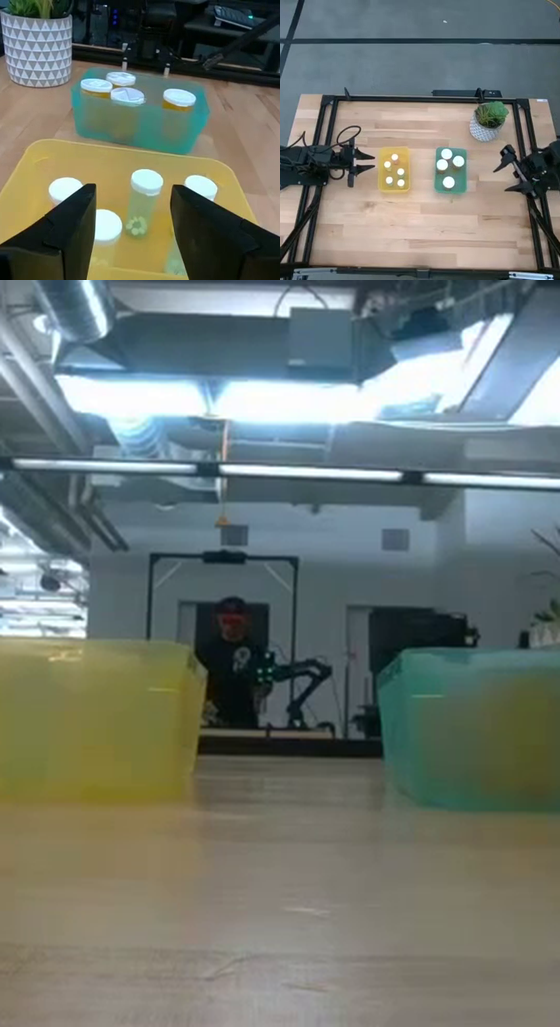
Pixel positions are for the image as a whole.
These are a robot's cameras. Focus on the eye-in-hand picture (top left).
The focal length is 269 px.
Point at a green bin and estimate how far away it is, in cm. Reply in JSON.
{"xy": [138, 124], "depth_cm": 36.6}
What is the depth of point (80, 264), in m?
0.078
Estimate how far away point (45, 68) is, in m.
0.509
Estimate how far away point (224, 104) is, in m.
0.552
